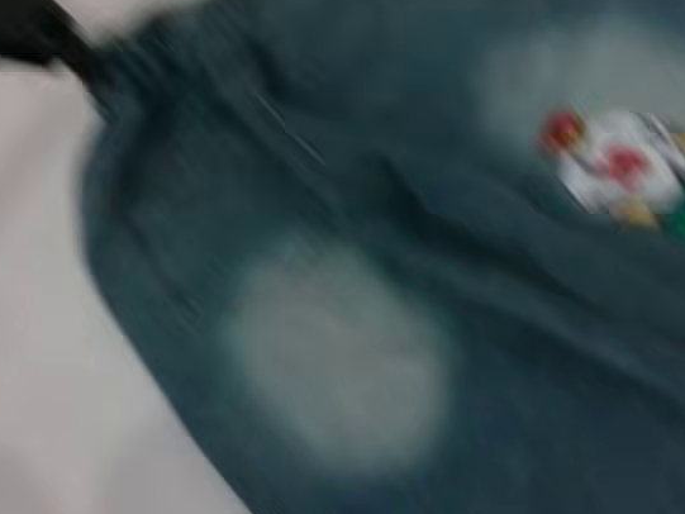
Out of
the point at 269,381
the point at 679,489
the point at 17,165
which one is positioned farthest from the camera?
the point at 17,165

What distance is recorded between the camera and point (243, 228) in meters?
0.468

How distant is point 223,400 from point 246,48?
10.53 inches

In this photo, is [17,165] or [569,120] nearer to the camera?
[569,120]

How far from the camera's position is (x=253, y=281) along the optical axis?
1.449 ft

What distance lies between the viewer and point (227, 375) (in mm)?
414

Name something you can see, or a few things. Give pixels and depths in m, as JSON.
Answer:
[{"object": "shorts", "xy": [342, 352], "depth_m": 0.391}]

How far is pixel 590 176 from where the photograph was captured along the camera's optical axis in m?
0.379

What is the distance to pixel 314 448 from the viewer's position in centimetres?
36.9

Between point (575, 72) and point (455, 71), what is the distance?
7.3 cm

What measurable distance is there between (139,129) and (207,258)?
14.2 cm

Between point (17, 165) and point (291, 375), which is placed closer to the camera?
point (291, 375)

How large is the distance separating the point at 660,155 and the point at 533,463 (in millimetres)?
163

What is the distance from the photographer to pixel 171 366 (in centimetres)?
43.5

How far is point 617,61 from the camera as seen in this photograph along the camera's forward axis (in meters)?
0.416

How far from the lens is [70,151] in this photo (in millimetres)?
592

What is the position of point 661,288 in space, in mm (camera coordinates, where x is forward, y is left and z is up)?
(332, -140, -14)

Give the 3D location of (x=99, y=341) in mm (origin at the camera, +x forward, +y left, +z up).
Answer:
(471, 146, -51)
